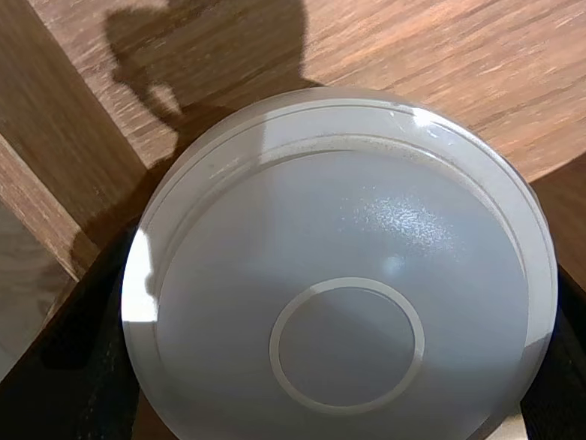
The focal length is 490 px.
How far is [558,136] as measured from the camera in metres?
0.204

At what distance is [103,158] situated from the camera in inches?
6.62

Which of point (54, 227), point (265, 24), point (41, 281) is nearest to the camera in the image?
point (54, 227)

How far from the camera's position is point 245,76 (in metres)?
0.183

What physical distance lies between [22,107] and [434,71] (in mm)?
141

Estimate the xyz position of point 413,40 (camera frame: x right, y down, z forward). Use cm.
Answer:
(4.4, -6.5, 18.2)

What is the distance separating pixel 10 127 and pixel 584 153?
0.212m

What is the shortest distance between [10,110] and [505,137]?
0.582ft

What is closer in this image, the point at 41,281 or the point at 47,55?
the point at 47,55

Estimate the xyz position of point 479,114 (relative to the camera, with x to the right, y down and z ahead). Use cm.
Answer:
(7.4, -4.2, 19.7)

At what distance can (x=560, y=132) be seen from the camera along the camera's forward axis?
0.667ft

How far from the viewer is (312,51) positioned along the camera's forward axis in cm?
18.1

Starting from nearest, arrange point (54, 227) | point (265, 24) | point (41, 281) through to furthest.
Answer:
point (54, 227), point (265, 24), point (41, 281)

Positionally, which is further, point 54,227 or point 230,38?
point 230,38

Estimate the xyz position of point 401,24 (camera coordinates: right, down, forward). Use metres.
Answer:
(0.039, -0.070, 0.179)

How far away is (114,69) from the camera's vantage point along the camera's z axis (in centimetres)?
17.8

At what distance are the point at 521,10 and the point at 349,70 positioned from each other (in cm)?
6.5

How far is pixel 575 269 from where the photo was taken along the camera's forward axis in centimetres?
17.1

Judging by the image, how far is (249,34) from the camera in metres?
0.177

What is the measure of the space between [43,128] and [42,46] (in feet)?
0.116

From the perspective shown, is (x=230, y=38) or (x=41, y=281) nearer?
(x=230, y=38)

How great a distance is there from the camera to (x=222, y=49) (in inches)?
7.02

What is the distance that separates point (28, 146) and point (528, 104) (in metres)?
0.179
